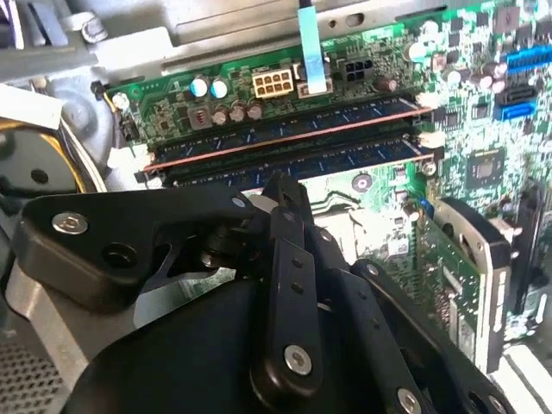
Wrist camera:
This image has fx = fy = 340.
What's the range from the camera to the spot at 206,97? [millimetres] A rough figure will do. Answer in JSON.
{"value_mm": 172}

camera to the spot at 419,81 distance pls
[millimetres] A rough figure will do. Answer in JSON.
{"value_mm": 174}

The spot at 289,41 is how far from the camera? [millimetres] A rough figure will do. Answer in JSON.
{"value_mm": 171}

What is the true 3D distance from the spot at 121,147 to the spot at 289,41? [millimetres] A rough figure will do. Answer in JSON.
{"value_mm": 106}

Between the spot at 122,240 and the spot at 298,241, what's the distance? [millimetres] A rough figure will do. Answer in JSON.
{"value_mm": 54}

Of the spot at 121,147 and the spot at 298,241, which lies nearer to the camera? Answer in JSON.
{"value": "spot at 298,241"}

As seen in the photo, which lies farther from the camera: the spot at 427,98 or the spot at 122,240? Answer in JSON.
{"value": "spot at 427,98"}

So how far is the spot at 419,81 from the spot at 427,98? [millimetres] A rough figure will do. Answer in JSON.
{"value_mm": 21}

